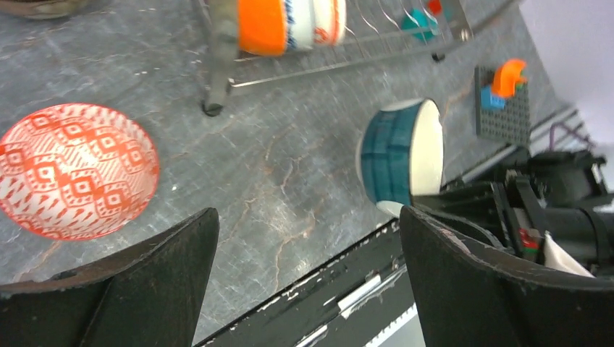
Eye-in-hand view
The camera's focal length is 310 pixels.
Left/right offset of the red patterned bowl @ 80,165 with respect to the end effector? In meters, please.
It's 0.222 m left.
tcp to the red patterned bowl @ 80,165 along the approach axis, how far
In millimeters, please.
Estimated 118 mm.
